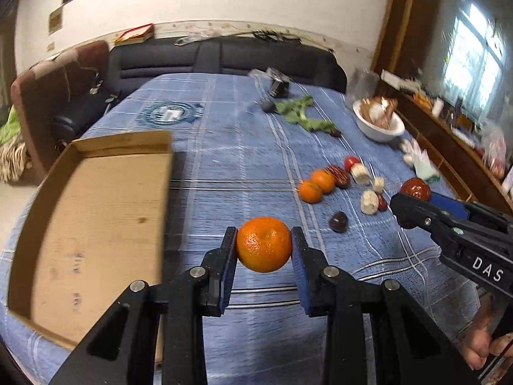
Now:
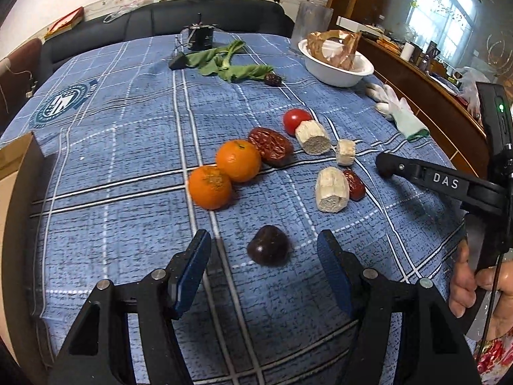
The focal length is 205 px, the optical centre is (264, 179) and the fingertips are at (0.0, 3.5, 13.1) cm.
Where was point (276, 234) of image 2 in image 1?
[343, 216]
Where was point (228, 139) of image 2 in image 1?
[314, 168]
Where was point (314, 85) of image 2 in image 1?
[361, 139]
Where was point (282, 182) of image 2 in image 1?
[343, 195]
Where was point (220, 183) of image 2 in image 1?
[319, 190]
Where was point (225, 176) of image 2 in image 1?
[319, 187]
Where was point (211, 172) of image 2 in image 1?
[313, 183]
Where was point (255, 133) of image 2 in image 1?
[331, 167]
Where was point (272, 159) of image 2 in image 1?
[339, 183]
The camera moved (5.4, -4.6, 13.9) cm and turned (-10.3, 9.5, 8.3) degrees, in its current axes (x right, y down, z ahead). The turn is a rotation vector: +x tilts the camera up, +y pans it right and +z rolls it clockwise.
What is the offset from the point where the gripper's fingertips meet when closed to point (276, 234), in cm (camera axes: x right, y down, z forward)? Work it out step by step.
Same point in image 1: (343, 216)
Lens distortion: small
Corrected for the turn = (343, 216) rotated by (10.3, -9.5, -8.3) degrees = (307, 169)
Disparity in y = 169 - 234 = -65 px
Pixels from centre = 169 - 179 = -10 px
Depth = (focal length · move down - pixels from centre · move ahead) / disparity = (205 · (-4.6) - (-10) · 13.9) / (-65) = (-943 - (-139)) / (-65) = -804 / (-65) = 12.4 cm
Right of the camera = (x - centre x) · depth / focal length = (276 - 264) · 12.4 / 205 = 0.7 cm
Down from the camera = (y - centre y) · depth / focal length = (234 - 179) · 12.4 / 205 = 3.3 cm
From the fingertips = (right, down, depth) - fingertips = (0.7, 3.3, 12.4) - (0.0, 3.5, 13.1) = (0.7, -0.2, -0.7) cm
Would the fingertips close on that exact spot? yes
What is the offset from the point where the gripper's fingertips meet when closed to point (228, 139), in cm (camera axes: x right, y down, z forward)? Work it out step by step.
Same point in image 1: (314, 168)
Lens distortion: too large to triangulate
Depth ≈ 19.5 cm
Right of the camera = (x - centre x) · depth / focal length = (228 - 264) · 19.5 / 205 = -3.4 cm
Down from the camera = (y - centre y) · depth / focal length = (139 - 179) · 19.5 / 205 = -3.8 cm
From the fingertips = (right, down, depth) - fingertips = (-3.4, -3.8, 19.5) - (0.0, 3.5, 13.1) = (-3.4, -7.3, 6.4) cm
Would the fingertips close on that exact spot? no
